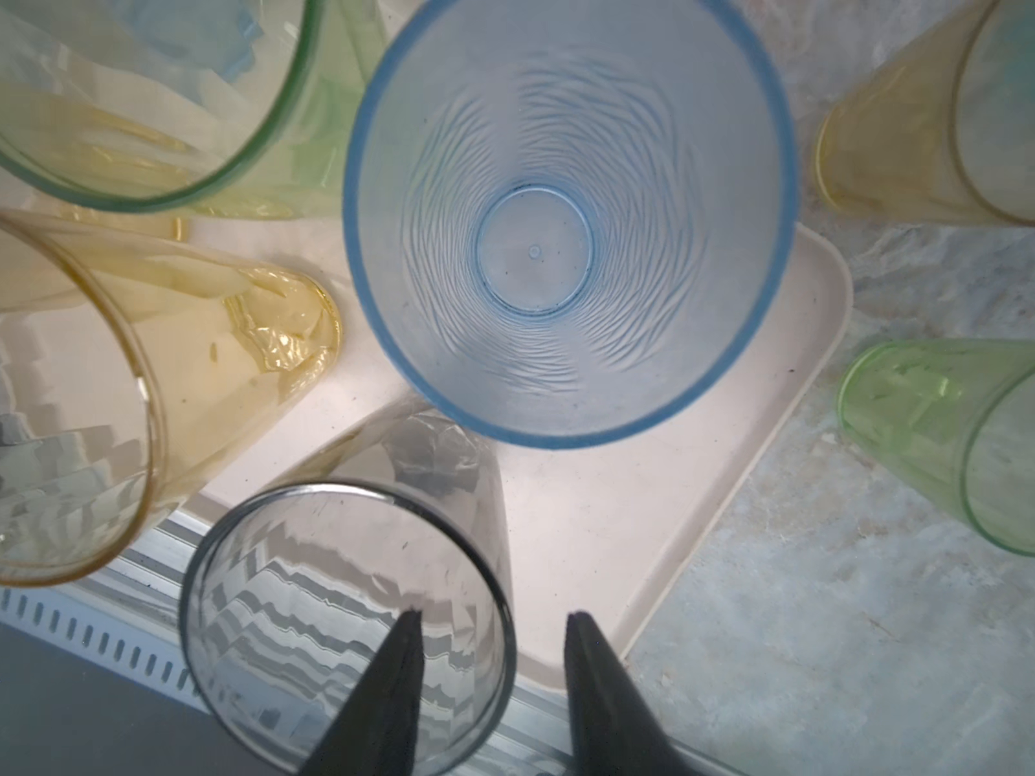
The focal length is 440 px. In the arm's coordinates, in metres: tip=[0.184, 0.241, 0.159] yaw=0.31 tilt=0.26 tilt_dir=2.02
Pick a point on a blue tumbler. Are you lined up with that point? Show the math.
Blue tumbler: pixel (534, 248)
Where the gripper would land: (504, 611)
Offset right in the image ≈ 0.010 m
Offset up in the image ≈ 0.089 m
Image right, in the arm's axes = (cos(yaw), sin(yaw)) = (cos(0.31), sin(0.31)) = (0.952, 0.305)
Image up, in the arm's axes = (-sin(yaw), cos(yaw)) = (-0.305, 0.952)
Move = offset right × image right + offset up × image up = 0.010 × (0.952, 0.305) + 0.089 × (-0.305, 0.952) = (-0.018, 0.088) m
Target = tip + move = (0.184, 0.241) + (-0.018, 0.088) = (0.166, 0.329) m
Length of the move = √((-0.018)² + 0.088²) = 0.090 m
Lined up (within 0.02 m)? 0.090 ≥ 0.02, so no
